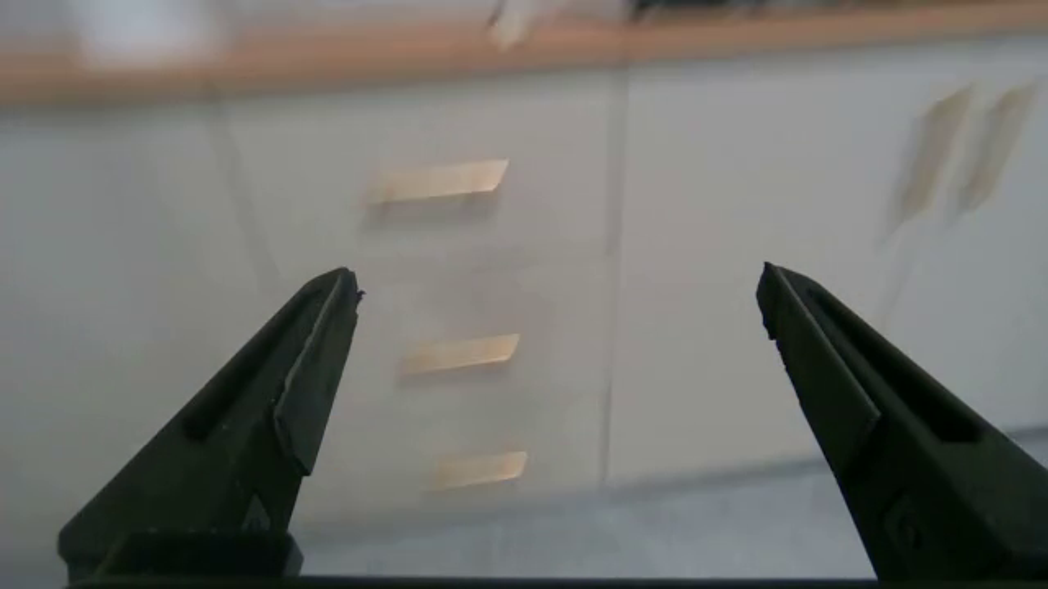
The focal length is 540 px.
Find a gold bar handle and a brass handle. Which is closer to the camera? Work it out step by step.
Gold bar handle: pixel (438, 357), depth: about 68.6 cm
Brass handle: pixel (944, 120), depth: about 58.8 cm
Compare the depths: 58.8 < 68.6
Closer: brass handle
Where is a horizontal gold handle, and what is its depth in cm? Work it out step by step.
Location: (475, 472)
Edge pixels: (436, 476), (525, 464)
Apparent size = sqrt((525 - 436)^2 + (476 - 464)^2) = 90 px
Actual size: about 13.9 cm
Distance = focal length * actual size / apparent size = 540 * 13.9 / 90 = 83.4 cm
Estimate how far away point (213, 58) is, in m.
0.46
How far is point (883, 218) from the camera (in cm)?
65.3
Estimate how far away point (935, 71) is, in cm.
55.5
